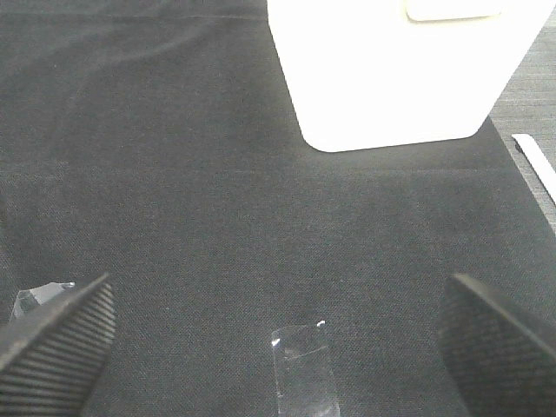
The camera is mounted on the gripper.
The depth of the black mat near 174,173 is 47cm.
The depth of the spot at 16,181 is 45cm.
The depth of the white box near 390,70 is 40cm.
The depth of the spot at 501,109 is 56cm.
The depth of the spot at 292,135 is 52cm.
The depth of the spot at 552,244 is 43cm.
